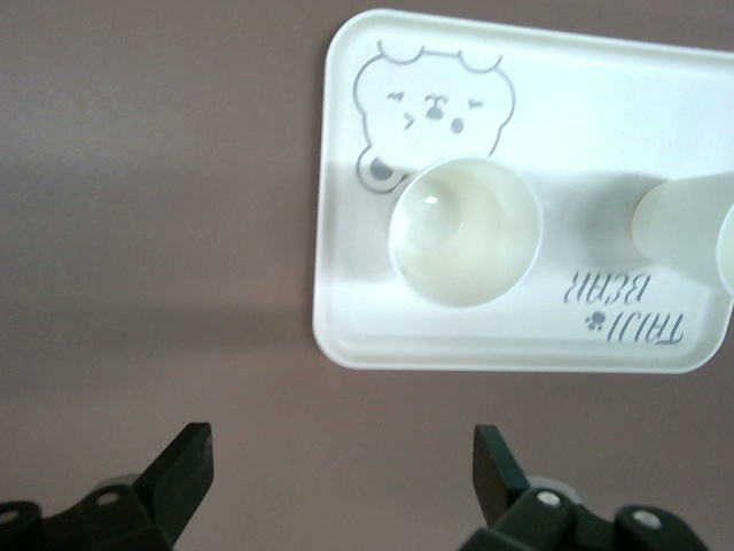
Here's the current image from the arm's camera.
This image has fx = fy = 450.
Tell me the distance between the camera and the surface at (428, 365). No need to be exact. Tell me briefly.
Answer: Estimated at 315 mm.
Give me the depth of the surface at (198, 93). No need to be exact. Answer in a sentence.
Answer: It's 262 mm away.
Does the surface at (141, 263) fall at a range of less than 200 mm from the camera? Return a boolean.
Answer: False
How far is the surface at (159, 341) from where the picture was taken? No need to be exact. Answer in a sentence.
Answer: The camera is 294 mm from the surface at (159, 341).
Quick one: depth of the surface at (677, 222)? No need to be exact. Tell me briefly.
Answer: Roughly 267 mm.
Estimate how far from the lens the surface at (664, 111) is. No need to be exact. Tell me briefly.
Answer: Depth: 296 mm.
depth of the surface at (553, 94)
No need to be exact. Tell me briefly.
Answer: 284 mm.
How far do you reckon the surface at (159, 341) is from the surface at (141, 263)? No need to be exact. Answer in a sentence.
Answer: They're about 53 mm apart.
